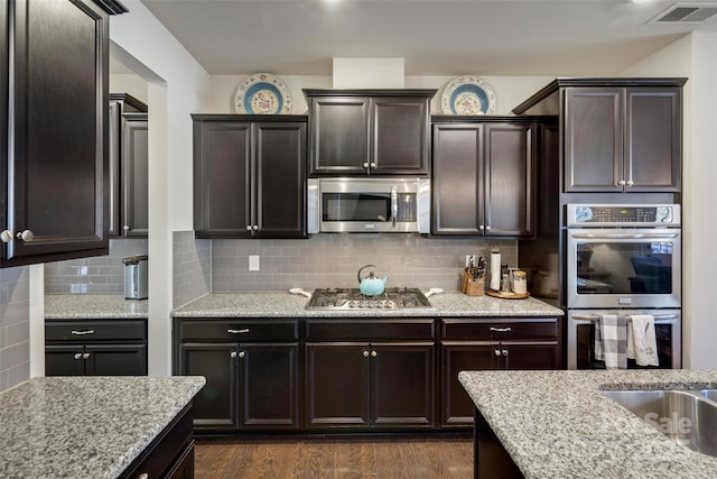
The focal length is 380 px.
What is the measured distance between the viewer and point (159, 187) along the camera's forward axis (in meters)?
2.55

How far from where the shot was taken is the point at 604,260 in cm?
259

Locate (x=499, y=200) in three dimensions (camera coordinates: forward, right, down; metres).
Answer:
(2.96, 1.11, -0.31)

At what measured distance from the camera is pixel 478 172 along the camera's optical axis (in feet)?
9.70

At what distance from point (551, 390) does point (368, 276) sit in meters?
2.08

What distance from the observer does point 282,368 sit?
263cm

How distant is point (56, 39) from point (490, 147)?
2654 millimetres

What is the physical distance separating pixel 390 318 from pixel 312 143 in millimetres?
1419

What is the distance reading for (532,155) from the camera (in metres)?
2.93

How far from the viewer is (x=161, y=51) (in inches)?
97.7

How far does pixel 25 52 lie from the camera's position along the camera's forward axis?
105 centimetres

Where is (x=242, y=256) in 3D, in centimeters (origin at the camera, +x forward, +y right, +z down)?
(331, -102, 15)

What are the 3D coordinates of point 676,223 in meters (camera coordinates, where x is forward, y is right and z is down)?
(2.56, 2.17, -0.11)

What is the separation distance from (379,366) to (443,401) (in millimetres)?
508

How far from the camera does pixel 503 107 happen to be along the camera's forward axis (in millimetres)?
3361

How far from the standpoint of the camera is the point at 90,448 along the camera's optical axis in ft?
3.30

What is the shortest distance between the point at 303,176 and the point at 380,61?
1110mm

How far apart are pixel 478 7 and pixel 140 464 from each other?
2760 mm

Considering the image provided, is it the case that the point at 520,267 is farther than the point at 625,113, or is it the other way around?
the point at 520,267

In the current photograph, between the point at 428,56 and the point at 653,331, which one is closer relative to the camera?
the point at 653,331

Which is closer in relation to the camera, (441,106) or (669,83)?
(669,83)
